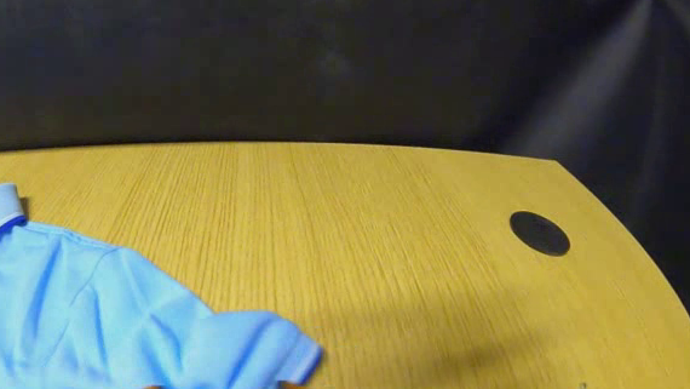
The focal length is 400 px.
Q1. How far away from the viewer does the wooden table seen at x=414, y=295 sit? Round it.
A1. approximately 8 inches

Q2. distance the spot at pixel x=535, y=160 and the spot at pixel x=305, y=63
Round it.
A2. approximately 11 inches

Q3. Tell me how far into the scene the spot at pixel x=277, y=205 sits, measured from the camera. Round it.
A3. approximately 10 inches

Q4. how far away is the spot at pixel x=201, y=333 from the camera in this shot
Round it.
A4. approximately 6 inches

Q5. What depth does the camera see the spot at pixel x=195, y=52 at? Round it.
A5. approximately 11 inches

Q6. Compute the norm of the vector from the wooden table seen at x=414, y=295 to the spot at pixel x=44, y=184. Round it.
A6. approximately 11 inches

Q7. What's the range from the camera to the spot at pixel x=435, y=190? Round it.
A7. approximately 12 inches

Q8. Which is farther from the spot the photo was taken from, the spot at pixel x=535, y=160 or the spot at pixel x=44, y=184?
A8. the spot at pixel x=535, y=160

